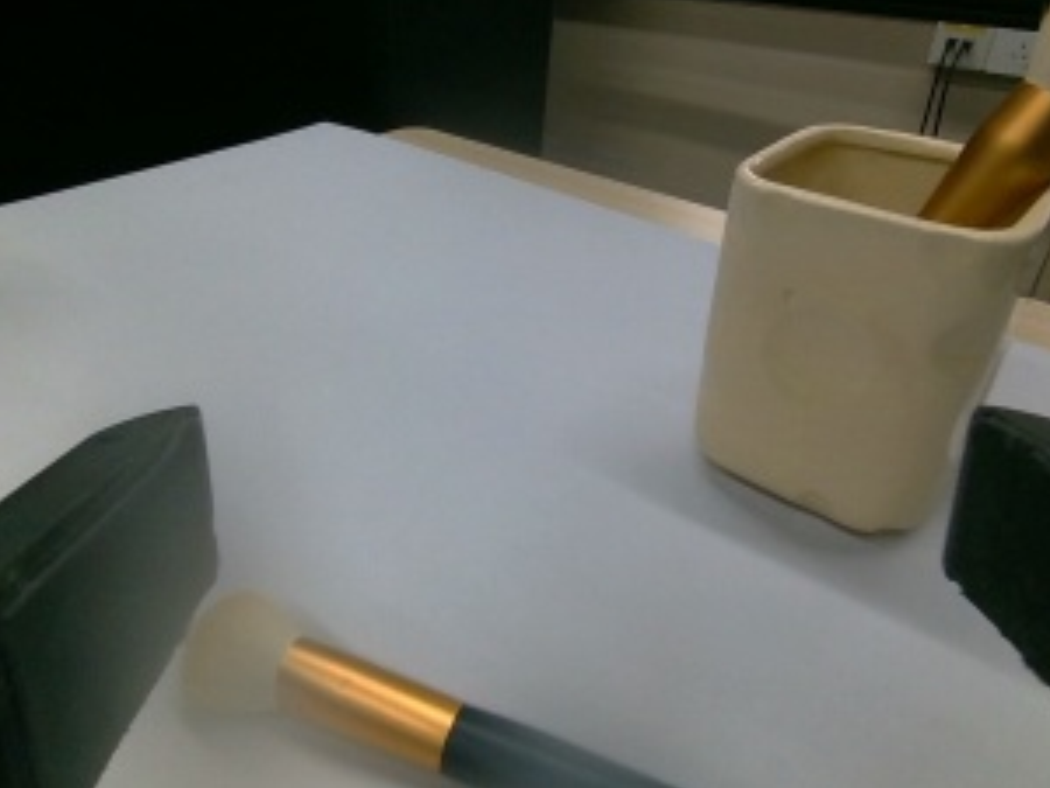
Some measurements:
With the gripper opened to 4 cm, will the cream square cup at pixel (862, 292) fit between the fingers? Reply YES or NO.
NO
